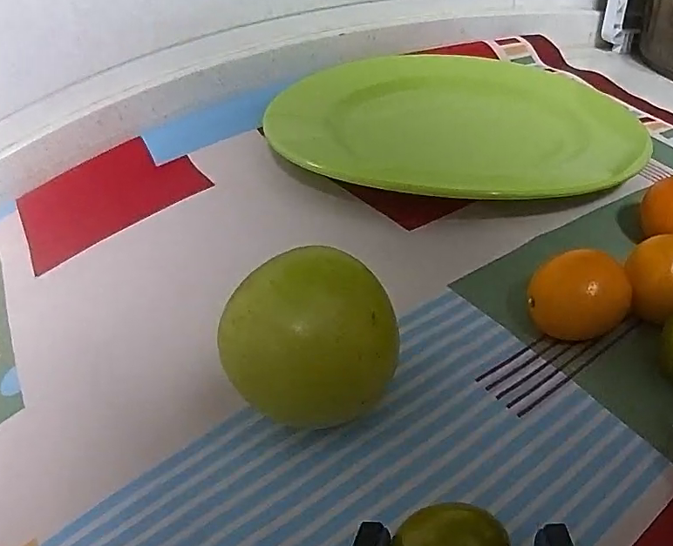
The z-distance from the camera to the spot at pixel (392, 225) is 23.7 centimetres.
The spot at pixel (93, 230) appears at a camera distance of 26.6 centimetres.
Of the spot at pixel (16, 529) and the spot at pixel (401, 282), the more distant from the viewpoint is the spot at pixel (401, 282).
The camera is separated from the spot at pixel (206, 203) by 27.1 centimetres.
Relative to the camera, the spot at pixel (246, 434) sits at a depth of 15.6 centimetres.
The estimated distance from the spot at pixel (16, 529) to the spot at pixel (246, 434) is 8.5 centimetres.
